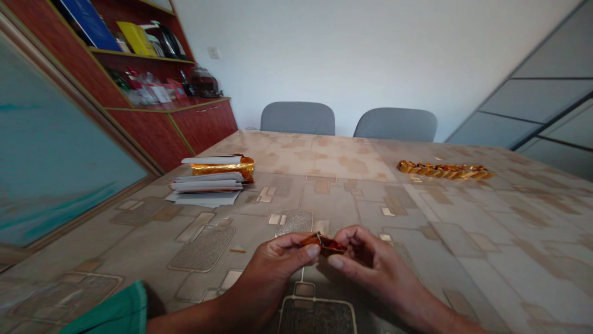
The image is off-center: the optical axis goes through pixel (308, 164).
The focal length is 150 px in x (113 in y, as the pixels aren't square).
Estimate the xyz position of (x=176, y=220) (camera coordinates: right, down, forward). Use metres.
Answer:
(-0.250, 0.141, 0.277)

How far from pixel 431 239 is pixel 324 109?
30.66 inches

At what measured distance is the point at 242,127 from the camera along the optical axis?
1.698 metres

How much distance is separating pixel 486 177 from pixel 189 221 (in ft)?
2.756

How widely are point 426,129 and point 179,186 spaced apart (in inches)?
40.74

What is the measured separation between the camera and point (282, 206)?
0.321 meters

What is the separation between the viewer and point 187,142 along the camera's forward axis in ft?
3.700

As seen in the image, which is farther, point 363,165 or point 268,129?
point 268,129

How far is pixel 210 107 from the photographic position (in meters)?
1.293

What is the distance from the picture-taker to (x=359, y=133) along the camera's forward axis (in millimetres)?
754

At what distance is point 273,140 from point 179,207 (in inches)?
17.17

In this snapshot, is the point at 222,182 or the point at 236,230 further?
the point at 222,182

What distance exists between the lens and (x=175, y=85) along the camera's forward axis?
1236mm

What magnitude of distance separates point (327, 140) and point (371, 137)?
0.818 feet

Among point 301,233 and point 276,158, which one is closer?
point 301,233

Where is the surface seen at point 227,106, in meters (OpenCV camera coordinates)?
(-0.834, -0.799, 1.506)

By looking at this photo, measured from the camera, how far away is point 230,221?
0.282 meters

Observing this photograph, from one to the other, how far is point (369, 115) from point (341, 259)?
0.791 meters

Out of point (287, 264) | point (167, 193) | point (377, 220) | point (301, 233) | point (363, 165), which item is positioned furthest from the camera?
point (363, 165)

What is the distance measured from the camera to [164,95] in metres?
1.112

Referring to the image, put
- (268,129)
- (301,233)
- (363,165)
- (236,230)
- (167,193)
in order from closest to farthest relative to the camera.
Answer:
(301,233) < (236,230) < (167,193) < (363,165) < (268,129)

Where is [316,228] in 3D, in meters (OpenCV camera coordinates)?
(0.016, 0.159, 0.277)

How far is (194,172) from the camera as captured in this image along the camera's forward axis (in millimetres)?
382
